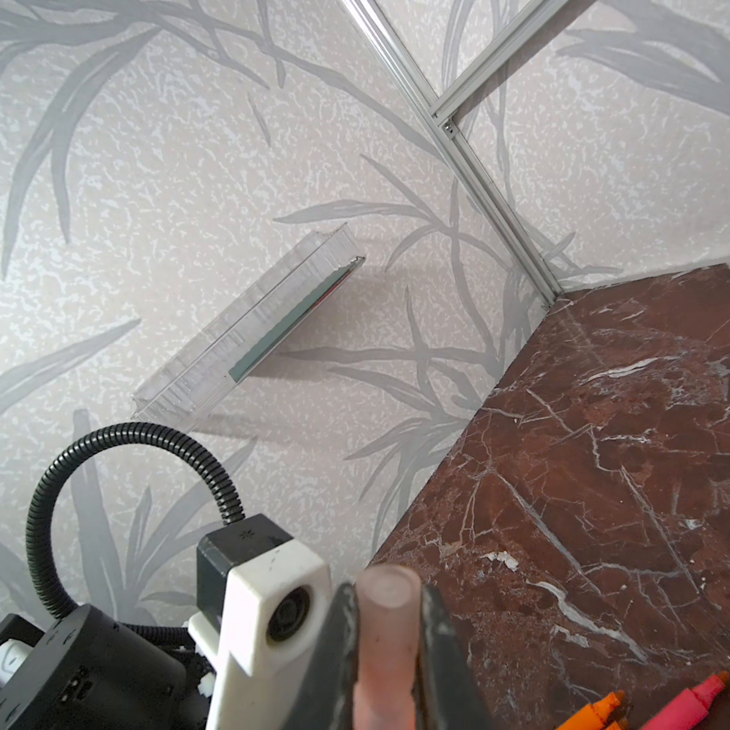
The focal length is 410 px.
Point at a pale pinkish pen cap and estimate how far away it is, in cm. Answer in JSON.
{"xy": [386, 586], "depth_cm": 8.8}
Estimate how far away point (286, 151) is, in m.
0.645
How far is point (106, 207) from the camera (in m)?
0.549
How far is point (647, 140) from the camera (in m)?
0.549
